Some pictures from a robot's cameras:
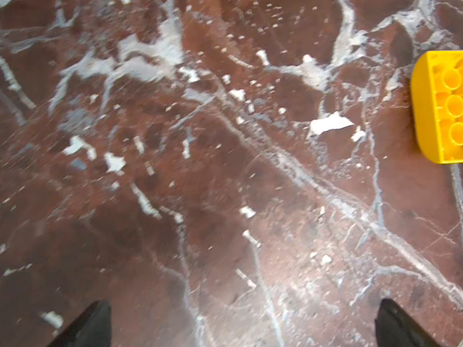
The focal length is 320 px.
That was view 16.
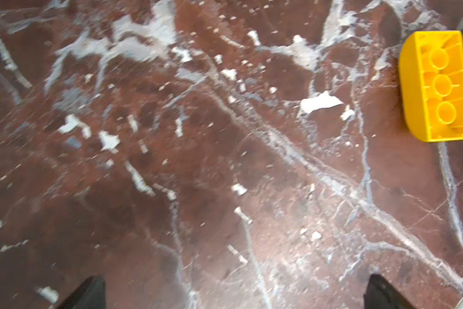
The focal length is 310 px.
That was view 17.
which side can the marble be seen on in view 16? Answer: Left
